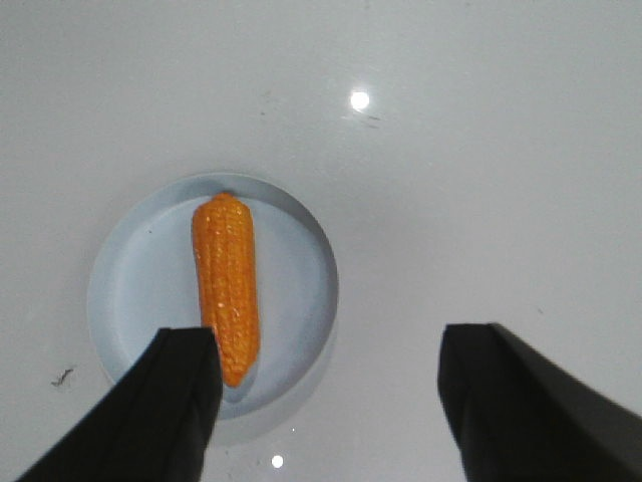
Question: Find the depth of the corn at <226, 283>.
(1) 20 cm (2) 99 cm (3) 34 cm (4) 58 cm
Answer: (3)

Question: Measure pixel <313, 98> to the corn at <226, 283>, straight line.
(1) 10 cm (2) 30 cm (3) 18 cm
Answer: (3)

Question: Tell me the distance from the camera to pixel <478, 419>.
(1) 9 cm (2) 5 cm
Answer: (1)

Question: I want to know how far pixel <628, 28> is from the camera.
(1) 29 cm (2) 64 cm (3) 43 cm
Answer: (3)

Question: Camera distance of pixel <313, 98>?
(1) 42 cm (2) 85 cm (3) 59 cm
Answer: (1)

